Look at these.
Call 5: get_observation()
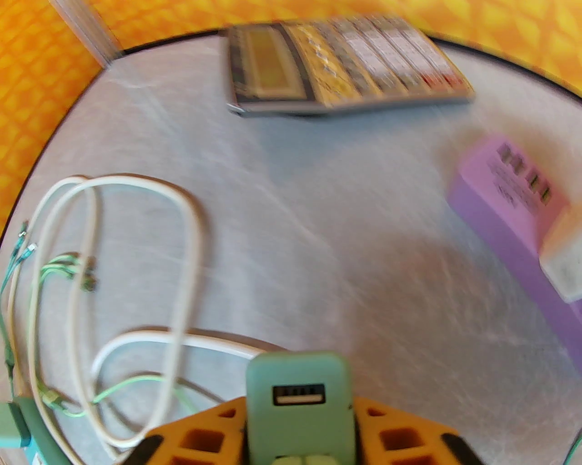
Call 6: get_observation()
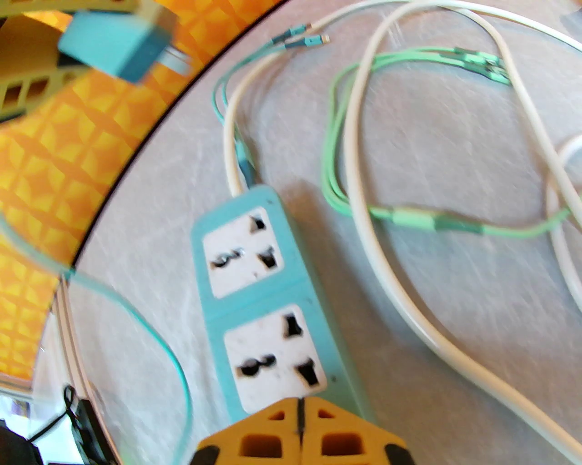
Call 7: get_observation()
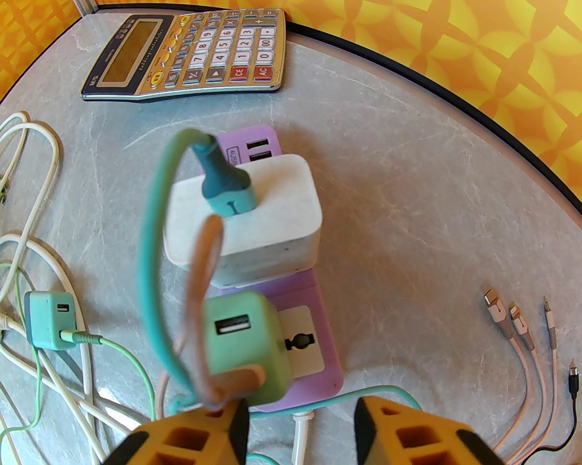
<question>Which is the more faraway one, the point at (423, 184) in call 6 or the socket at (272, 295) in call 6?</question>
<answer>The point at (423, 184) in call 6</answer>
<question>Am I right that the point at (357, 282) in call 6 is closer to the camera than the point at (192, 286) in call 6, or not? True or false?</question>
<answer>True</answer>
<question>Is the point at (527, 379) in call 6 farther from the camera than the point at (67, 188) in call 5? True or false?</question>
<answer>False</answer>
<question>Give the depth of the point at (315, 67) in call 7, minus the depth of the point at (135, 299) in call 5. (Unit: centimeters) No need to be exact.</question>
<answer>4cm</answer>
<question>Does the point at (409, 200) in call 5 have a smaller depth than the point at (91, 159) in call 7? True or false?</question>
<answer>True</answer>
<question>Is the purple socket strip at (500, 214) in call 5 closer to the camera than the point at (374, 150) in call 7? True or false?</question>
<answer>True</answer>
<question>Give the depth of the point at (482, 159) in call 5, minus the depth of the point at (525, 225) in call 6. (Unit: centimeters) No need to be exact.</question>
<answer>3cm</answer>
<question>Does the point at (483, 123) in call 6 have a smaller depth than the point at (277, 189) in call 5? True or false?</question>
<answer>True</answer>
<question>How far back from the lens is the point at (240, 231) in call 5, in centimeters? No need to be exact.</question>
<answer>19cm</answer>
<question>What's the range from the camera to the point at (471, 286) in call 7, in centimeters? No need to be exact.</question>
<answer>18cm</answer>
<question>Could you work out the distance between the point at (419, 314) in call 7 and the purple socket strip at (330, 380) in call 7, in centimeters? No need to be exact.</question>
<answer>7cm</answer>
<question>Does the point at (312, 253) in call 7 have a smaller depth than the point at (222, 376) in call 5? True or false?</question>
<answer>True</answer>
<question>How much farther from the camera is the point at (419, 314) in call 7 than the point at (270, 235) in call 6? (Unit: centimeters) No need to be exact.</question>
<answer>4cm</answer>
